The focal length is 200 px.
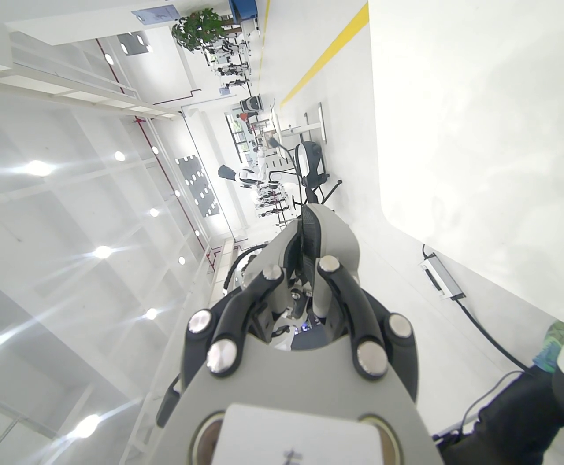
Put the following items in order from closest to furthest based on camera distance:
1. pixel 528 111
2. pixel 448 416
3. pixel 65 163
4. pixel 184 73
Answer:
pixel 528 111 → pixel 448 416 → pixel 65 163 → pixel 184 73

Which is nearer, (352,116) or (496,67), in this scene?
(496,67)

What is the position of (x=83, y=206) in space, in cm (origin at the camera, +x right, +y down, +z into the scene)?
(-410.1, -21.6, 373.9)

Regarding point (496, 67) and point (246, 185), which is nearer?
point (496, 67)

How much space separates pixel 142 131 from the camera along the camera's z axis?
5.92 metres

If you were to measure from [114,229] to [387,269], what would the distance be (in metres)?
5.28

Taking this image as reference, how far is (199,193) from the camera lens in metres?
6.81

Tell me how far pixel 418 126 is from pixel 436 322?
166.9cm

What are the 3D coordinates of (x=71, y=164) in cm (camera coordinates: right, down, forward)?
(-435.3, -101.0, 375.5)

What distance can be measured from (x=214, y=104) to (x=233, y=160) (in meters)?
1.82

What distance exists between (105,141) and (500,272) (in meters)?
6.69

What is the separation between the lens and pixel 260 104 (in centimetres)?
622.9

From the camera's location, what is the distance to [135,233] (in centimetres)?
454.9

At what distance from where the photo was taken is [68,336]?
2.98 meters

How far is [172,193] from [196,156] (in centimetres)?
143.8

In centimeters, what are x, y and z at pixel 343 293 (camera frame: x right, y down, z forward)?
(1.8, 3.0, 7.9)

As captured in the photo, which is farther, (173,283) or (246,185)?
(173,283)

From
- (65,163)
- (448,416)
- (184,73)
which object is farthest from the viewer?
(184,73)

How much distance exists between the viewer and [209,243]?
7225mm

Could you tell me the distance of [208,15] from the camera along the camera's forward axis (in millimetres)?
4042

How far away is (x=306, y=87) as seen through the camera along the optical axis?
2714 mm

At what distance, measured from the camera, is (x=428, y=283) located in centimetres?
142.6

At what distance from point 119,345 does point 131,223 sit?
2500 millimetres
